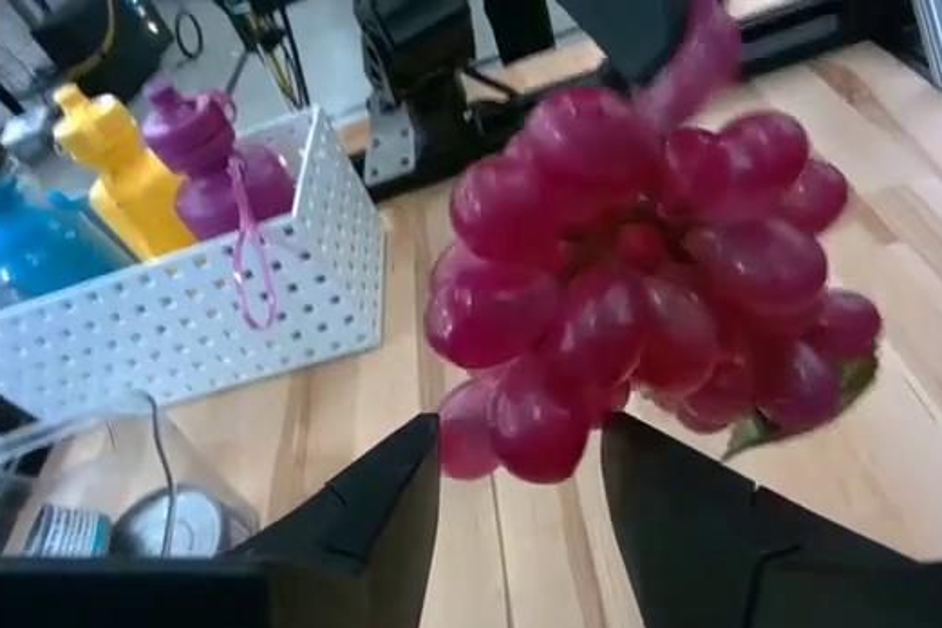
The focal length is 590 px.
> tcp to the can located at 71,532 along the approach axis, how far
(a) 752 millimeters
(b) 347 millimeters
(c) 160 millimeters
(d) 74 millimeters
c
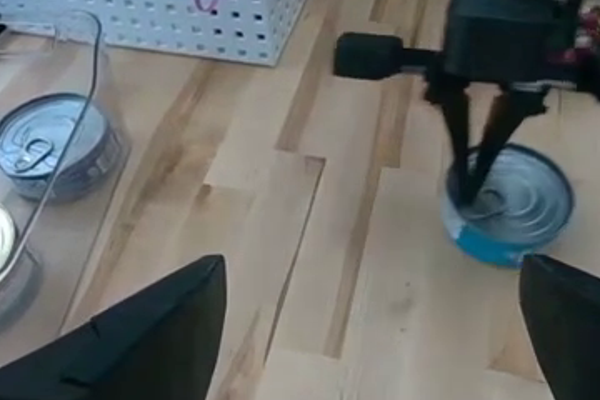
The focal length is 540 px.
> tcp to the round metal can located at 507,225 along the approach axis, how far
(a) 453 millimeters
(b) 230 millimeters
b
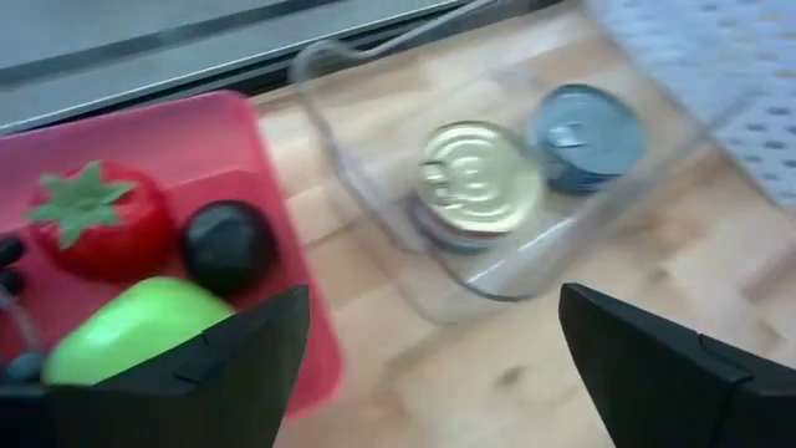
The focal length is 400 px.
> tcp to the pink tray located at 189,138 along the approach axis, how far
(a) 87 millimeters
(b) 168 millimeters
b
